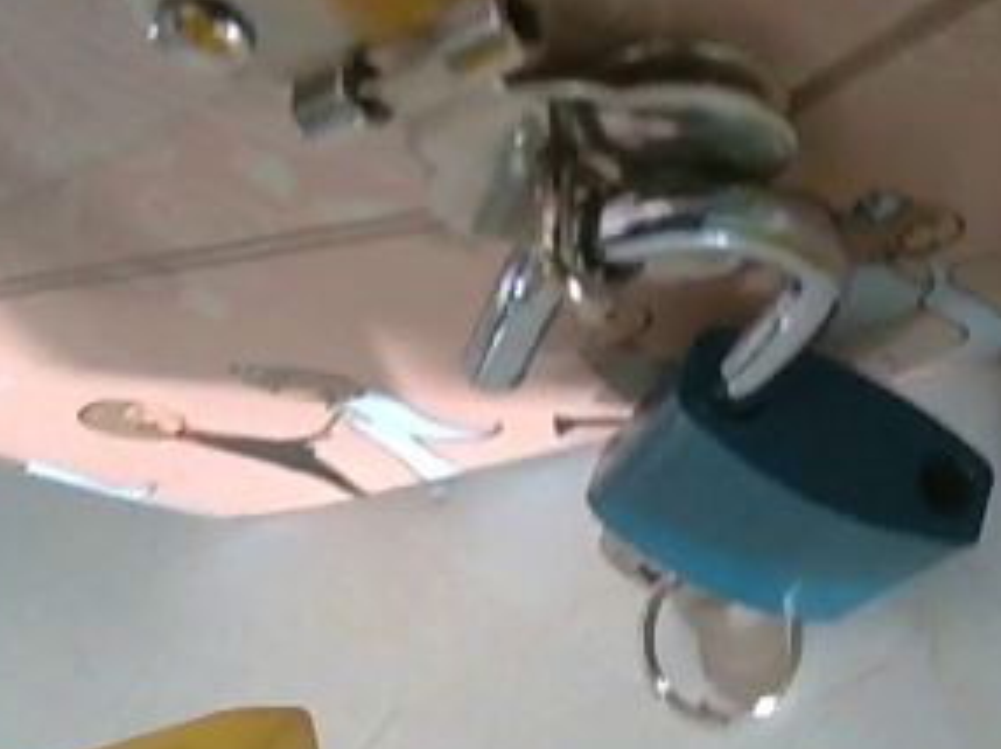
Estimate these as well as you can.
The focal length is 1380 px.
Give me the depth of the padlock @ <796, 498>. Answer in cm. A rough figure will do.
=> 10 cm.
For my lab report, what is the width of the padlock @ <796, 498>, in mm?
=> 25 mm.
